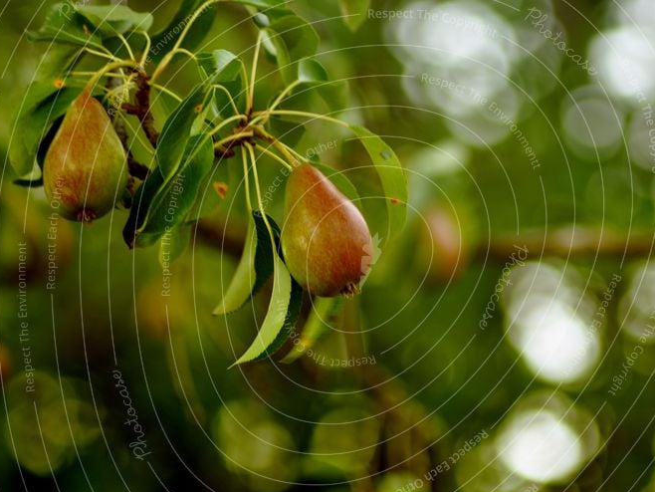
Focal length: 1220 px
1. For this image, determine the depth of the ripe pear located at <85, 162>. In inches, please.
Roughly 28.4 inches.
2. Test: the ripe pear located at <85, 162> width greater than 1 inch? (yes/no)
Yes.
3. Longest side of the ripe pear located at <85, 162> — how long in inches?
Around 3.0 inches long.
